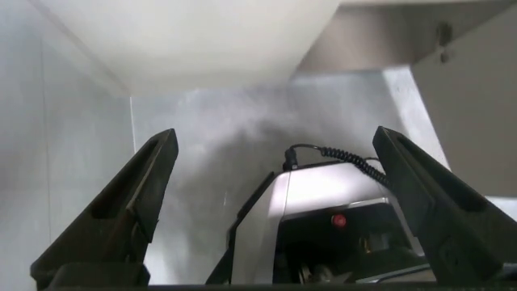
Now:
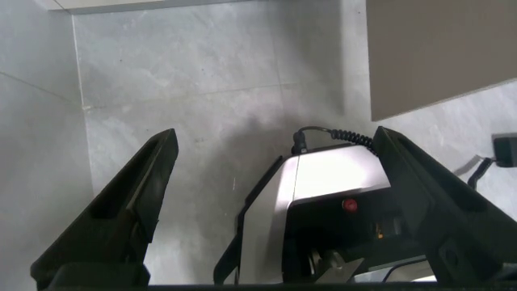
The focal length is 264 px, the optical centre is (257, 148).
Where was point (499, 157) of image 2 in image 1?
out of view
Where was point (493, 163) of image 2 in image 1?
out of view
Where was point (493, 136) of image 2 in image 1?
out of view
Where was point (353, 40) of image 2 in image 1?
[393, 115]
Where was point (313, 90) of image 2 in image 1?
hidden
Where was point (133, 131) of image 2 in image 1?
[185, 211]
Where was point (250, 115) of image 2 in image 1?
hidden
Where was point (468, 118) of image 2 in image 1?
hidden
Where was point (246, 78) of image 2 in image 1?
hidden
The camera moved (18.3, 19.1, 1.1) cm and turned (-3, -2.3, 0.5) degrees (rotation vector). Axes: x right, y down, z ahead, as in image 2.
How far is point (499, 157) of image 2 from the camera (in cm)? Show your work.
Match in image 1: out of view, so can't triangulate
Estimated depth ≈ 85.8 cm
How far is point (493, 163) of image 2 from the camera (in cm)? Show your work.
Match in image 1: out of view, so can't triangulate
Estimated depth ≈ 86.6 cm
